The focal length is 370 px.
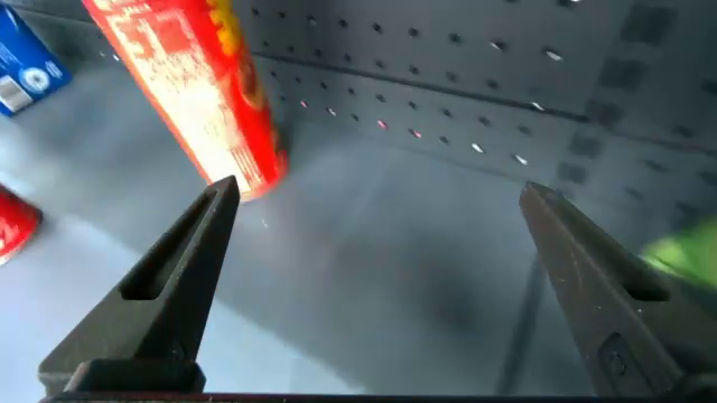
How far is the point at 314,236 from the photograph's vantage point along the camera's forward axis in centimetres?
24.9

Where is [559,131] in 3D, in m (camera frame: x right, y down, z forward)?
(0.117, -0.040, 0.210)

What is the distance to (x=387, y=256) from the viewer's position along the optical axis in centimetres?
23.2

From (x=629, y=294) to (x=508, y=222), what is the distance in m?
0.164

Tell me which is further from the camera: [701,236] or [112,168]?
[112,168]

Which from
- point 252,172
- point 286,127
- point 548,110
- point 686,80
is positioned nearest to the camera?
point 686,80

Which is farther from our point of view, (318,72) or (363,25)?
(318,72)

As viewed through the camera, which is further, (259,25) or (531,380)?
(259,25)

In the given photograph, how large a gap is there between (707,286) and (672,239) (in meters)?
0.028

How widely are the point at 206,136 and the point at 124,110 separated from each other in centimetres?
22.2

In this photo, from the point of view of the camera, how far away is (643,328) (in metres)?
0.069

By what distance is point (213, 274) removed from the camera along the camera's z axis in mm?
99

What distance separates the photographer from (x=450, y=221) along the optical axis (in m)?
0.241

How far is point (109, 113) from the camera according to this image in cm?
39.0

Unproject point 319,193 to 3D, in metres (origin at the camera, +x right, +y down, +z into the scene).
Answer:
(-0.027, -0.006, 0.272)

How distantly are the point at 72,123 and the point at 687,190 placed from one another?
0.523 metres

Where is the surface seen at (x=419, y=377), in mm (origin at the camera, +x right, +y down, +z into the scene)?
(33, 90, 187)

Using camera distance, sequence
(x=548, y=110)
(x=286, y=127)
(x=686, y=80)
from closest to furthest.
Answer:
(x=686, y=80) < (x=548, y=110) < (x=286, y=127)

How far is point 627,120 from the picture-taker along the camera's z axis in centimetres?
18.6

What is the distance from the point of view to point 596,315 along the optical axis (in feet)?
0.271

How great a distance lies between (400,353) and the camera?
0.196m

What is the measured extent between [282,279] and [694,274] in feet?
0.745

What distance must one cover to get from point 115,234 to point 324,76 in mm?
197
